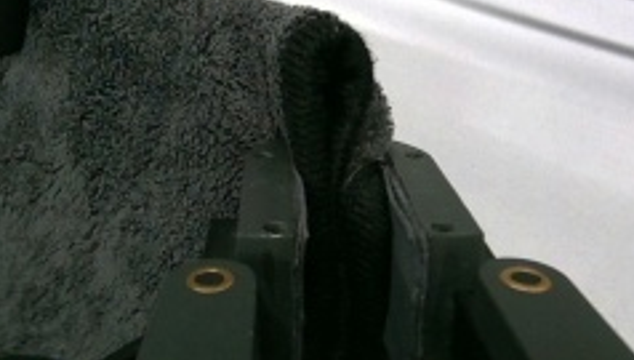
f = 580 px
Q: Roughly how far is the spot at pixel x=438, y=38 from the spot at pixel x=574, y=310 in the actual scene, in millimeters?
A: 122 millimeters
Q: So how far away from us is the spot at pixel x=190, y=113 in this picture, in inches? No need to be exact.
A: 5 inches
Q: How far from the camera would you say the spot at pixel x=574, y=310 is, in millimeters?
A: 66 millimeters
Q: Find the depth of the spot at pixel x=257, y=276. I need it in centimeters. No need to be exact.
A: 8 centimeters
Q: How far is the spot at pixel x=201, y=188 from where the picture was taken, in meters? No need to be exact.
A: 0.12 meters
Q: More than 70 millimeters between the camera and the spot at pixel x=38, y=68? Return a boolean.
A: True
